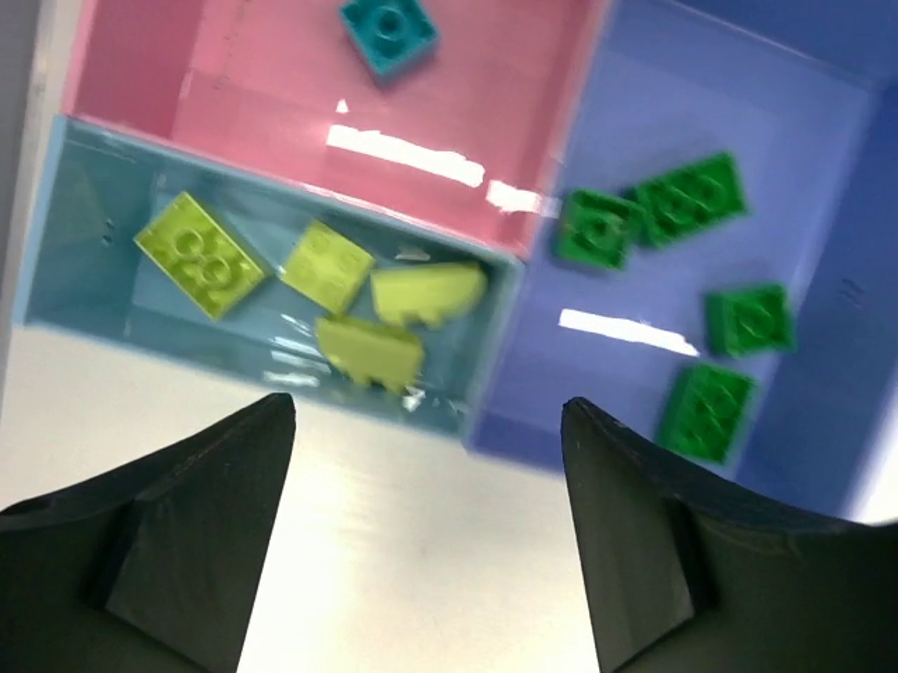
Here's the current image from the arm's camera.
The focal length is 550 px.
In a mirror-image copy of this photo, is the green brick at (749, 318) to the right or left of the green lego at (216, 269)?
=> left
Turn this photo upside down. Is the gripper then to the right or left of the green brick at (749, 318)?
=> right
